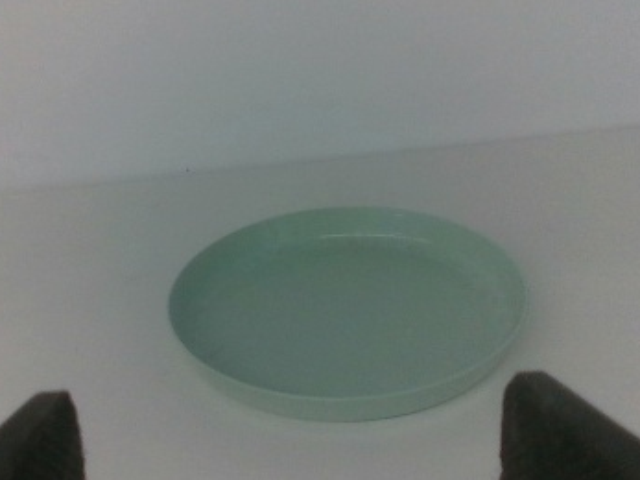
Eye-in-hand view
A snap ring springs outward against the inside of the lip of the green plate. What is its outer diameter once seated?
19.1 cm
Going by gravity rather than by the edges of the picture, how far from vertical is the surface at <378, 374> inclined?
90°
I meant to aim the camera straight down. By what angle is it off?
63°
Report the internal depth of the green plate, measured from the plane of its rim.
1.6 cm
